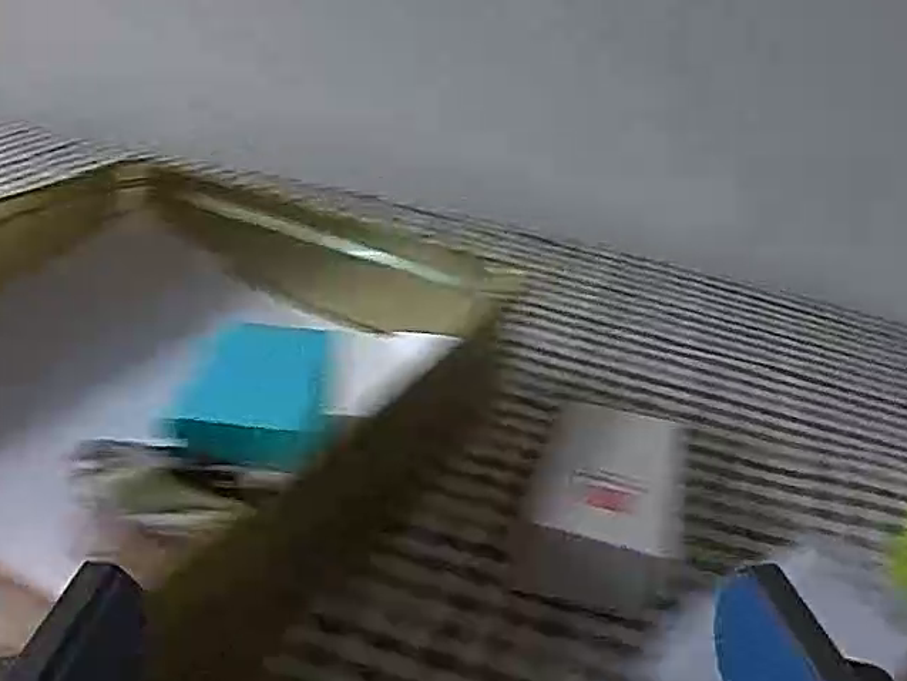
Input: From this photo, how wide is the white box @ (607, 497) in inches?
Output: about 1.9 inches
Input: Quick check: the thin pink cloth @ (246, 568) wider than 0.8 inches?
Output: I can't spot any thin pink cloth.
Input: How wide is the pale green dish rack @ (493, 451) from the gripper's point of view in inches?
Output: I can't find the pale green dish rack in this picture.
